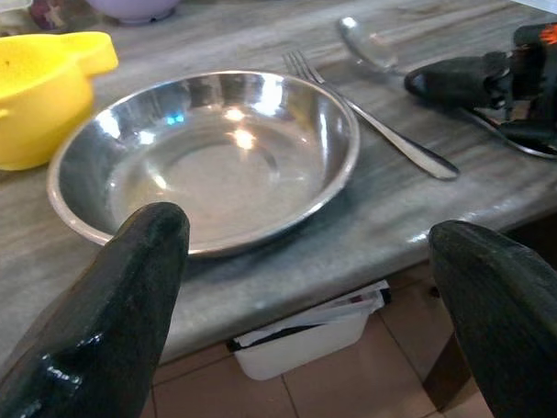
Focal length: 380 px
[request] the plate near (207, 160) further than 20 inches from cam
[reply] no
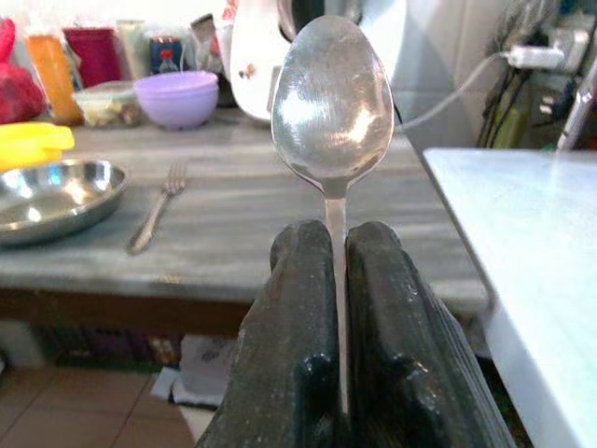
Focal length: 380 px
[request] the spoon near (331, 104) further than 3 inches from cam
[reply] yes
